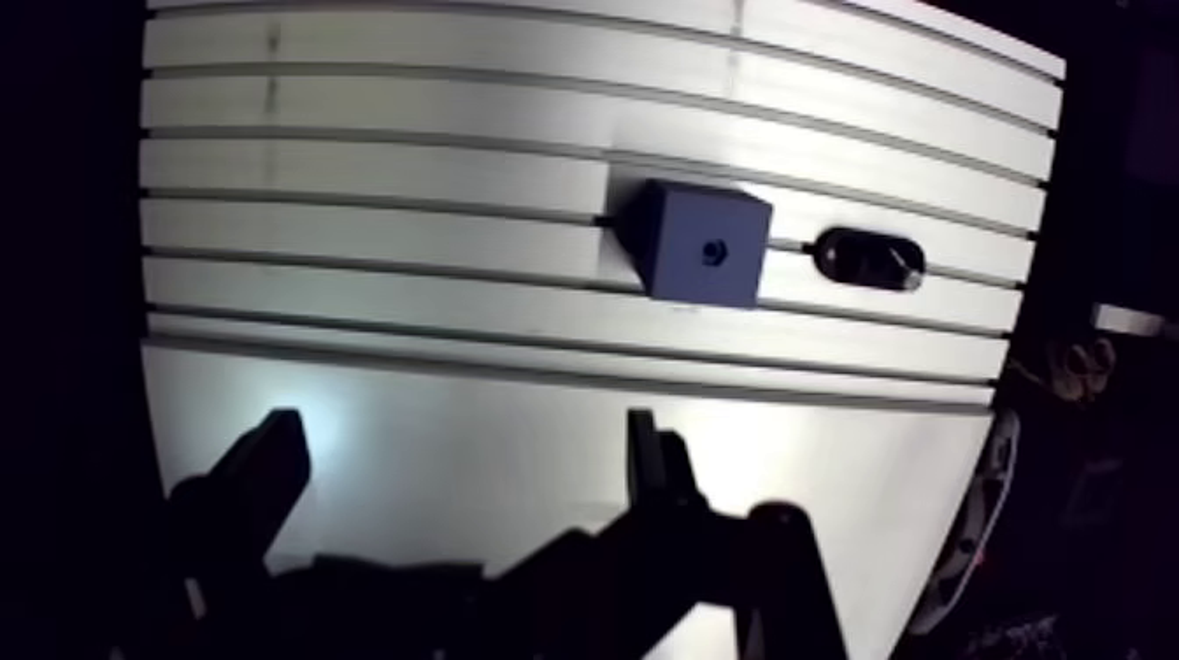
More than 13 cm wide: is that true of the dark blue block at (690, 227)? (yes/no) No
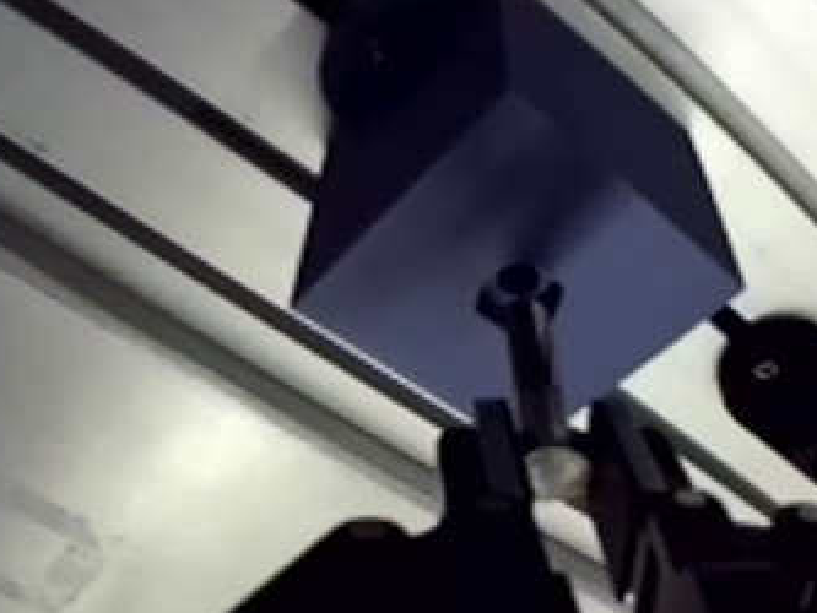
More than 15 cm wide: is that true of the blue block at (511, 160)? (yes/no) No
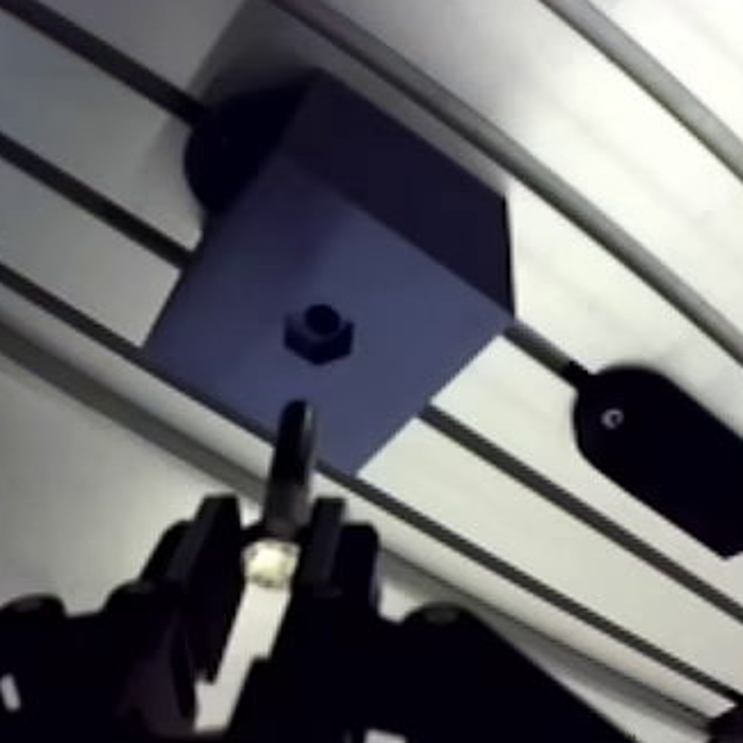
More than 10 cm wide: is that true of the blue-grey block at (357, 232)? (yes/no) No
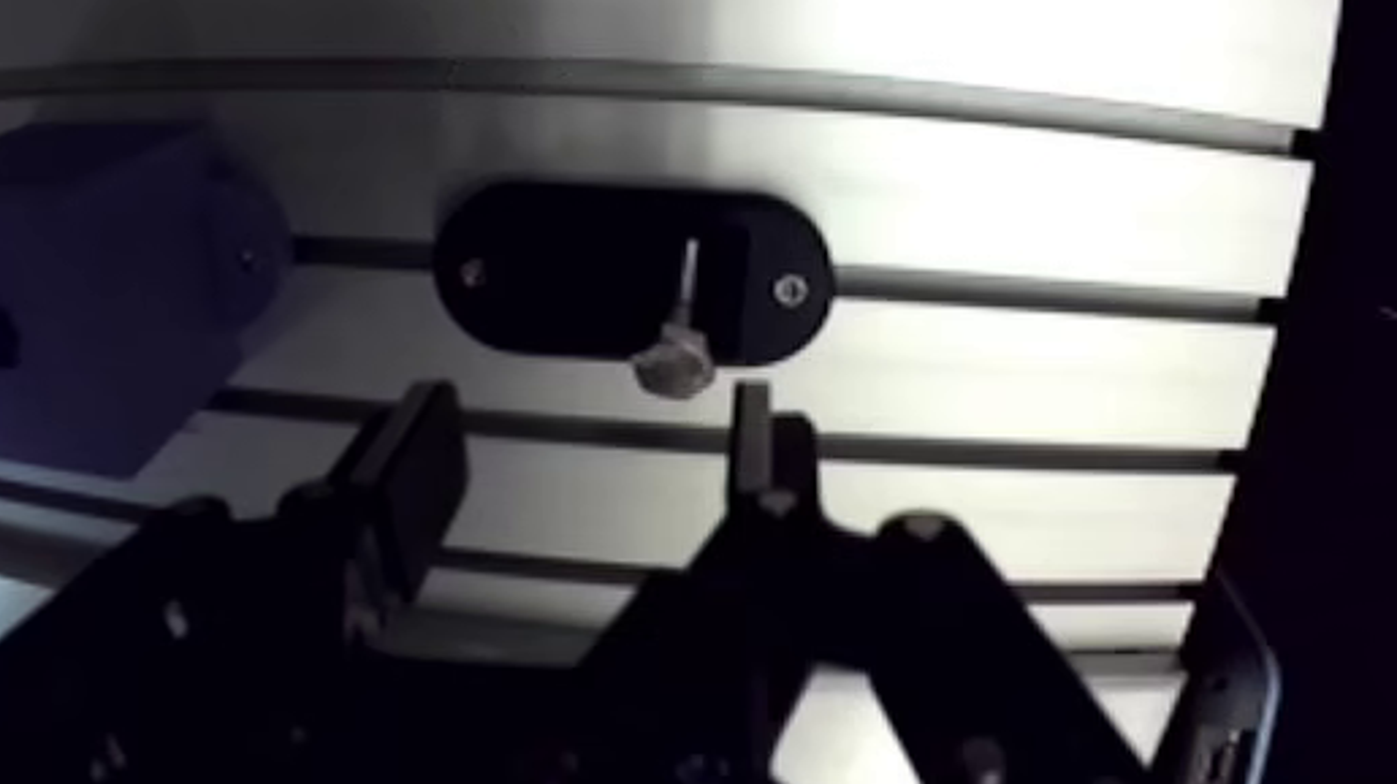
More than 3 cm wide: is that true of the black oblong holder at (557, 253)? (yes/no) Yes
